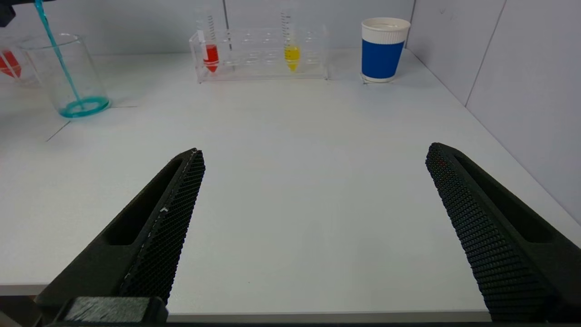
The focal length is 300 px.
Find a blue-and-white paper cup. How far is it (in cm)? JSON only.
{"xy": [384, 31], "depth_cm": 44.4}
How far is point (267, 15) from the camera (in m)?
0.63
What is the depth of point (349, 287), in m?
0.22
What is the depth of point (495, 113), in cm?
37.1
